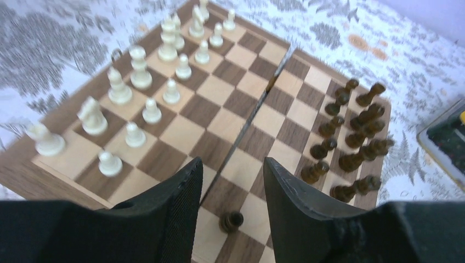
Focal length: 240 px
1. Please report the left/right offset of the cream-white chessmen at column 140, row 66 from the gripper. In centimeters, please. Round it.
Left: 8 cm
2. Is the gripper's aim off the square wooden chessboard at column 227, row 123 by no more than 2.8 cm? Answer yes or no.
No
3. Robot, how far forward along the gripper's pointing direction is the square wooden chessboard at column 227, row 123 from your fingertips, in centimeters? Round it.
7 cm
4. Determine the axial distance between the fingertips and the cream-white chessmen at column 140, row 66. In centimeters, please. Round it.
9 cm
